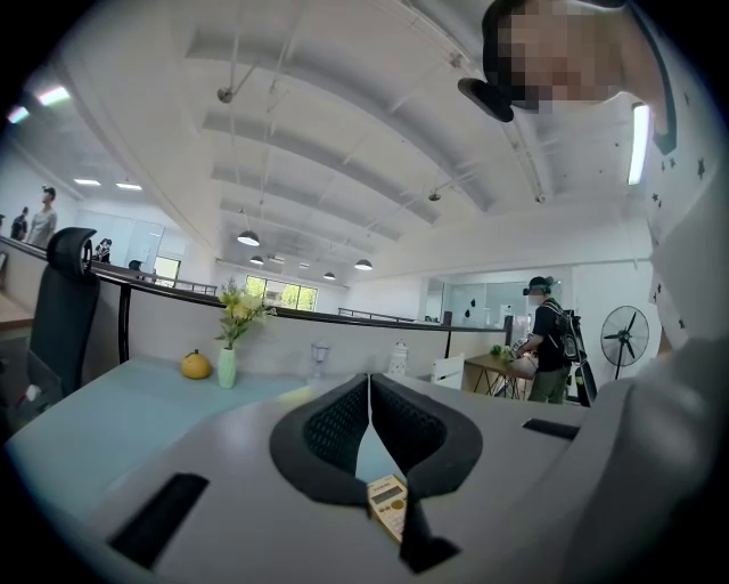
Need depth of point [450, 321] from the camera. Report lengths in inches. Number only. 144.8
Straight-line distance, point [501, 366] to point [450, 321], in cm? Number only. 271.3
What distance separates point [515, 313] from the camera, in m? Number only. 3.742
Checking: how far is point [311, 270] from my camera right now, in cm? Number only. 580.6
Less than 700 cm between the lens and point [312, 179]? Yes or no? Yes
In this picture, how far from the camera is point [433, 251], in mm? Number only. 4485
